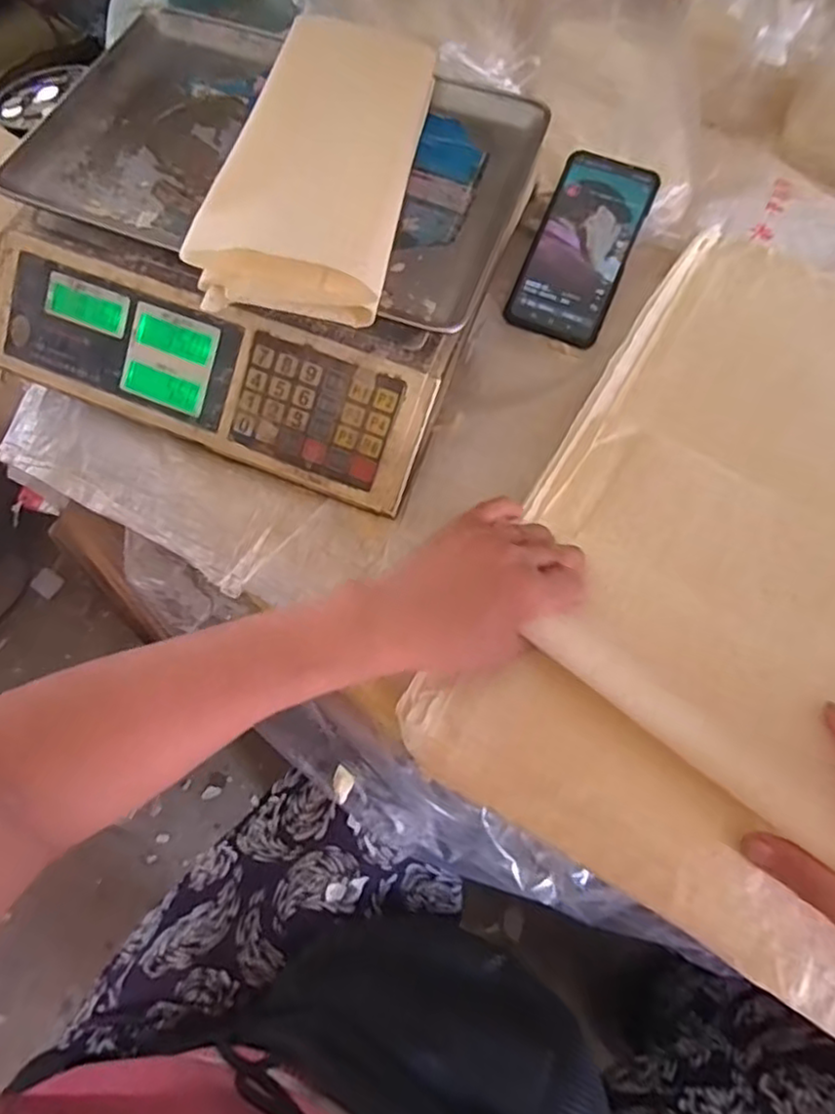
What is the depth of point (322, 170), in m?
0.41
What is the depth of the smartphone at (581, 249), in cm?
54.3
